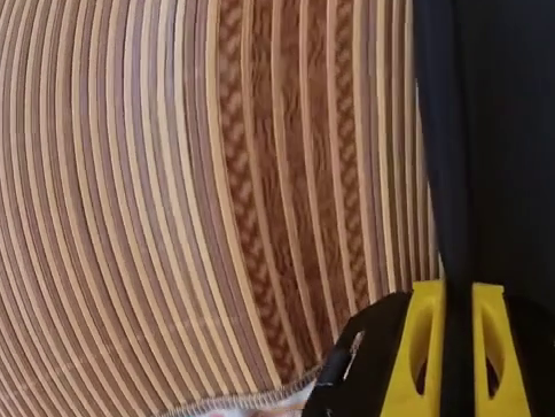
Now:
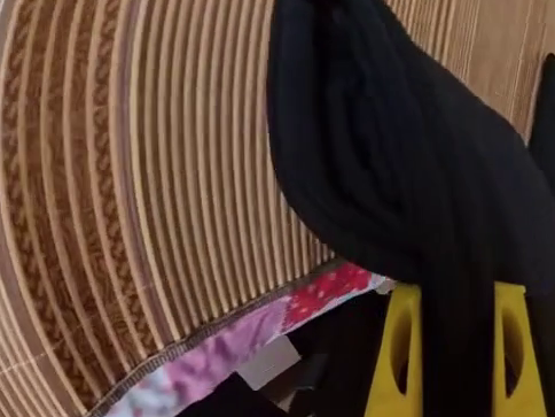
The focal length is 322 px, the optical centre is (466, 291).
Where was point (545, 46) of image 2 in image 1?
out of view
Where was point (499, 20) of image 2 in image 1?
out of view
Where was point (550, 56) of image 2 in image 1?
out of view
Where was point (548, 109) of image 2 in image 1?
out of view
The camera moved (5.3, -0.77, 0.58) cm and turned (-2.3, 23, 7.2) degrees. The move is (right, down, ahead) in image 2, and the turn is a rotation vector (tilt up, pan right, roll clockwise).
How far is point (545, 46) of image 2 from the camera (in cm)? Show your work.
Match in image 1: out of view, so can't triangulate
Estimated depth ≈ 47.7 cm
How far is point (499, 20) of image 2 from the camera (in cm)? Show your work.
Match in image 1: out of view, so can't triangulate
Estimated depth ≈ 32.4 cm
